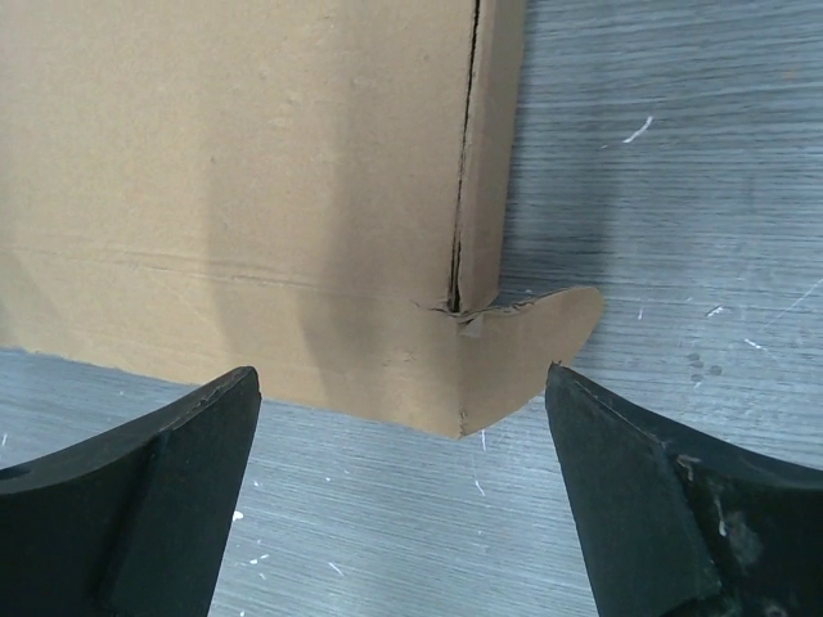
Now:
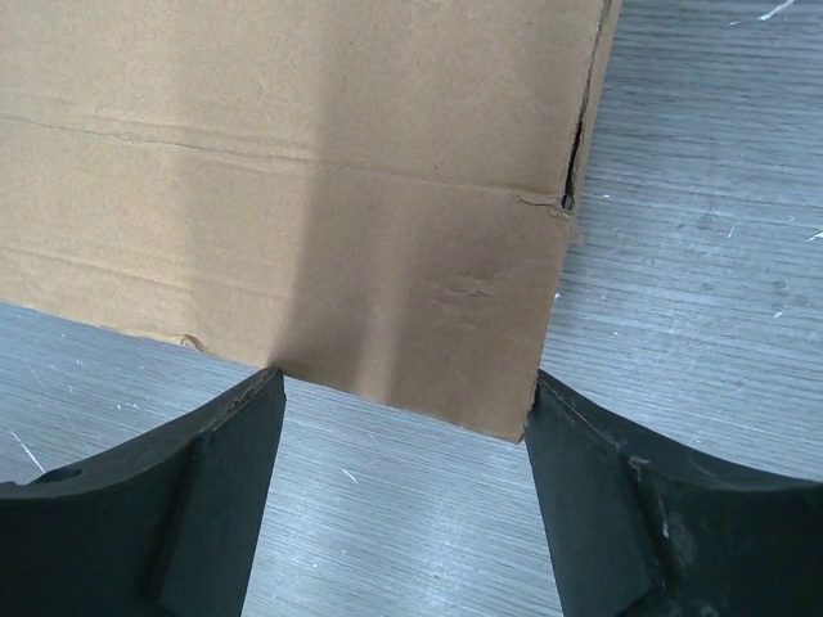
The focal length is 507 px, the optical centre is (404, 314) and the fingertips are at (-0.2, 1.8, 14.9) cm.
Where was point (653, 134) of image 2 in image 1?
[559, 237]
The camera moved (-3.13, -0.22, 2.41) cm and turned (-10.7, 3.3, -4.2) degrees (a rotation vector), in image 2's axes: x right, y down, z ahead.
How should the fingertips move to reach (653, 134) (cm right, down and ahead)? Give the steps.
In image 1: (559, 237)
Lens distortion: small
Without the rotation = (559, 237) rotated by (10.7, -3.3, 4.2) degrees = (543, 149)
Disparity in x = 543 - 653 = -110 px
Pixels from centre = 543 - 404 = 139 px
Depth = (focal length * move right - pixels from centre * move ahead) / disparity = (507 * (-3.13) - 139 * 2.41) / (-110) = (-1586.91 - 334.99) / (-110) = -1921.9 / (-110) = 17.5 cm
Right of the camera = (x - centre x) * depth / focal length = (653 - 404) * 17.5 / 507 = 8.6 cm
Down from the camera = (y - centre y) * depth / focal length = (134 - 314) * 17.5 / 507 = -6.2 cm
From the fingertips = (right, down, depth) - fingertips = (8.6, -6.2, 17.5) - (-0.2, 1.8, 14.9) = (8.8, -8.0, 2.6) cm
Is that point where the fingertips would close? no
